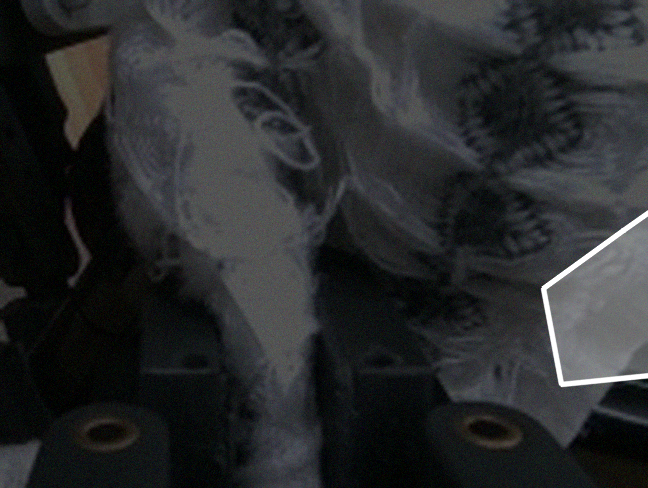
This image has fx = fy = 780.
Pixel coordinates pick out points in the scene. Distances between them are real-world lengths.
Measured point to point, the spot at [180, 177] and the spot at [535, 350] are 4.8 cm apart.
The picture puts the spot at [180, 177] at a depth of 8.6 cm.
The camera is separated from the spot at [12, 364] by 16.9 cm.
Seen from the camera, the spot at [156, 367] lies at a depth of 7.5 cm.
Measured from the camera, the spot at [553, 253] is 9.0 cm away.
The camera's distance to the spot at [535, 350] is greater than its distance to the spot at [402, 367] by 2.3 cm.
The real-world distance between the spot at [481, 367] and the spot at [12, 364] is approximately 11.4 cm.
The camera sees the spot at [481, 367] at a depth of 10.0 cm.
